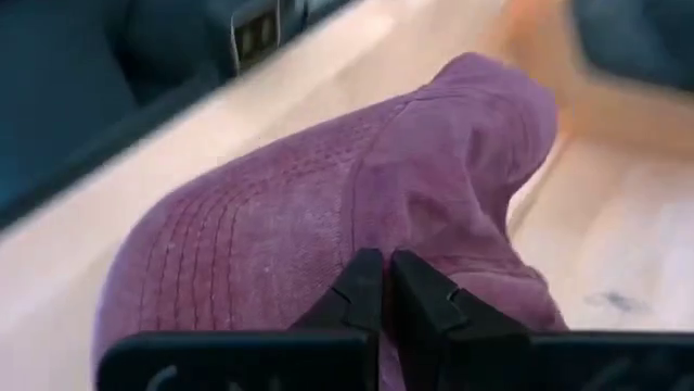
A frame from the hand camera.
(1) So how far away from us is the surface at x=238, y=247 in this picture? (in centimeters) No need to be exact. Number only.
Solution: 12
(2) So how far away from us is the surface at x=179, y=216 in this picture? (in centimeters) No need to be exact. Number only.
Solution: 12
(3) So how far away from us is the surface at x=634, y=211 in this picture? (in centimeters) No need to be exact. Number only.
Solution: 29
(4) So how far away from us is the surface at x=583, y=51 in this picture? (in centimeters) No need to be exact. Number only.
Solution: 28
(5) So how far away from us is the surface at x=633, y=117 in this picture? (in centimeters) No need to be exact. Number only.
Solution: 27
